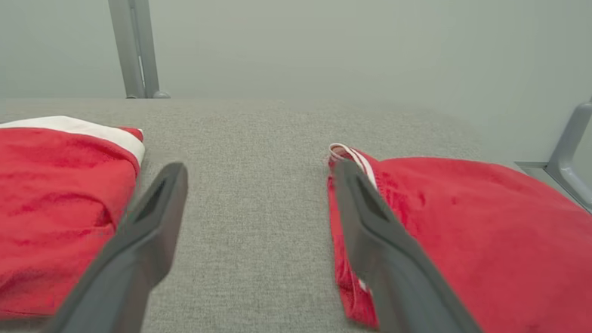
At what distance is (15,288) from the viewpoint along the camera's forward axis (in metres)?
0.182

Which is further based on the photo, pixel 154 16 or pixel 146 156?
pixel 154 16

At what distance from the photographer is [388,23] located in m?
0.743

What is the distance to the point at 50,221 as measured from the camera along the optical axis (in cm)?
21.7

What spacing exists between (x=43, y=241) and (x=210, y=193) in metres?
0.127

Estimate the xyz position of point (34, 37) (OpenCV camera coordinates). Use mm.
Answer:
(-521, -257, 668)

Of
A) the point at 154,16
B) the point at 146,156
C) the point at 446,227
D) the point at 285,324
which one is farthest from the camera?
the point at 154,16

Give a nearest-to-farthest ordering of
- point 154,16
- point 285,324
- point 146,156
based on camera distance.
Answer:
1. point 285,324
2. point 146,156
3. point 154,16

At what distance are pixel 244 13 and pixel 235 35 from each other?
0.046 m

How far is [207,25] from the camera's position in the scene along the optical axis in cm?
70.8

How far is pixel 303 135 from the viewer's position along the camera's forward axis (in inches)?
15.63

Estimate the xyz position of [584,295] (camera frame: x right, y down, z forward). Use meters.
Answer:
(0.165, 0.074, 0.236)

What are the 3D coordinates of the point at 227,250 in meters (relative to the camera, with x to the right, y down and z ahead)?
(-0.047, 0.058, 0.255)

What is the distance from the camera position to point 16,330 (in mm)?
194

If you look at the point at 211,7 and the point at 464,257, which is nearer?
the point at 464,257

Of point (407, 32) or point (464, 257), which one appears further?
point (407, 32)

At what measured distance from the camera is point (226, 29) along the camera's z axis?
0.715 metres

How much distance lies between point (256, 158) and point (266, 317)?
0.161 meters

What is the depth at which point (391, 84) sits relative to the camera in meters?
0.815

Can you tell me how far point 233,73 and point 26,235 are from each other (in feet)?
2.013

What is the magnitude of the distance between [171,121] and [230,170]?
118 mm

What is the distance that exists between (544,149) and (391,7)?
0.521 meters

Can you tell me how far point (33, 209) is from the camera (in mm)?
224
